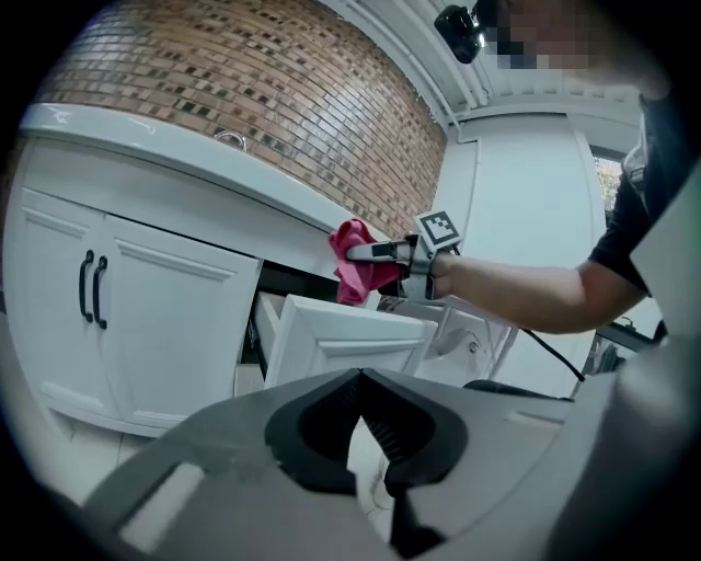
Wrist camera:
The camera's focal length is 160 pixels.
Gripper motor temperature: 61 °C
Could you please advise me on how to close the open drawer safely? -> Make sure hands and fabric are clear of the opening, then push the middle of the drawer front gently until it shuts.
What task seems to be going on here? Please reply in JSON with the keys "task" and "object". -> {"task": "moving a cloth at an open drawer", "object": "pink-red cloth"}
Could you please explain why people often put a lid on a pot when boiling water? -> A lid keeps heat and steam in, so the water boils faster and uses less energy.
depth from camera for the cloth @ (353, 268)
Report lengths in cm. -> 28.2cm
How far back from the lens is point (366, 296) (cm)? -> 28.3cm
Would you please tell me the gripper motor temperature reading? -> It is 61 °C.
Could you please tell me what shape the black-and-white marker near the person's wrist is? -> The marker is square.
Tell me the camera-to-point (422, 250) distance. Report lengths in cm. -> 23.9cm
